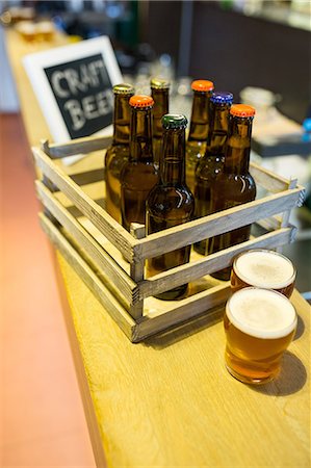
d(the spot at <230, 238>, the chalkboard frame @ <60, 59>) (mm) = 478
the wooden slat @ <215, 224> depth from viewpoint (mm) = 822
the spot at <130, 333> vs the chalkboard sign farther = chalkboard sign
